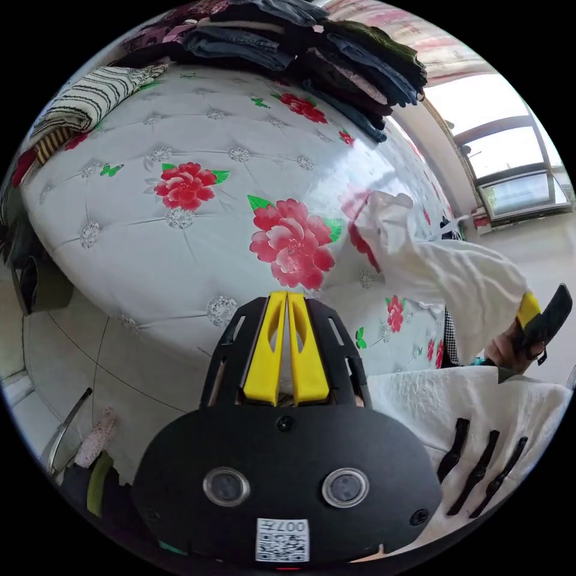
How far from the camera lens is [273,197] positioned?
215 mm

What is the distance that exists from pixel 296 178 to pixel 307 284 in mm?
172

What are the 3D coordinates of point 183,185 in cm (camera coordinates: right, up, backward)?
(-13.1, 13.3, -16.0)

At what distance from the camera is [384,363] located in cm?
27.9

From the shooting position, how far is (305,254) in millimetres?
228

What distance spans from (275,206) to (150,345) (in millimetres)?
230

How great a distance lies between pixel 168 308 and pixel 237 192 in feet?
0.53

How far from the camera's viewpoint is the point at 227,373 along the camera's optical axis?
6.6 centimetres

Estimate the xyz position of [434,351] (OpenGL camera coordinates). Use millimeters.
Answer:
(523, -213, -454)

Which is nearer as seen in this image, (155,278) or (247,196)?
(155,278)

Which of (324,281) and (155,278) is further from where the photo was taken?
(324,281)

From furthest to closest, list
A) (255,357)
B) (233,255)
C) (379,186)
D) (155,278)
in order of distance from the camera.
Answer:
(379,186) → (233,255) → (155,278) → (255,357)

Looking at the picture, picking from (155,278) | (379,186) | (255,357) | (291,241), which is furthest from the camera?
(379,186)

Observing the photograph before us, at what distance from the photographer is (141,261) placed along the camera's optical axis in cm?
13.3

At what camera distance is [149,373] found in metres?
0.13

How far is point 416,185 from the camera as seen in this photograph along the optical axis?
0.56 m

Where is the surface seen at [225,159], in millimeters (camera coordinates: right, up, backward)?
(-90, 189, -186)

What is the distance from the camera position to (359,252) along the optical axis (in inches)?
11.01

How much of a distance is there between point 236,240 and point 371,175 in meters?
0.40

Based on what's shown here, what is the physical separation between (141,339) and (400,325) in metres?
0.44

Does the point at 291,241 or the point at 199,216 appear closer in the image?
the point at 199,216

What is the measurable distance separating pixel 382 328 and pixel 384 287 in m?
0.08

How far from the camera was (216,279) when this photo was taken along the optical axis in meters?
0.17
